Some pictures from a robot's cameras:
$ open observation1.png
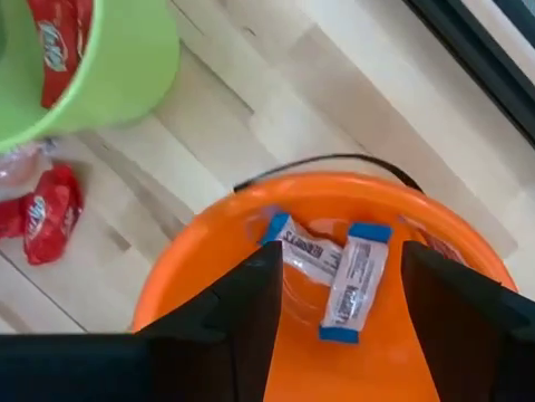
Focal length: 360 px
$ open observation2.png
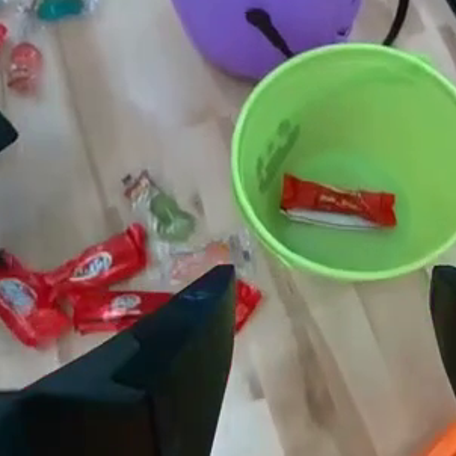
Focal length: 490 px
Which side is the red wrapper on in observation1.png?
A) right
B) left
B
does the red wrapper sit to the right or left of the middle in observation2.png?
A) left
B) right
B
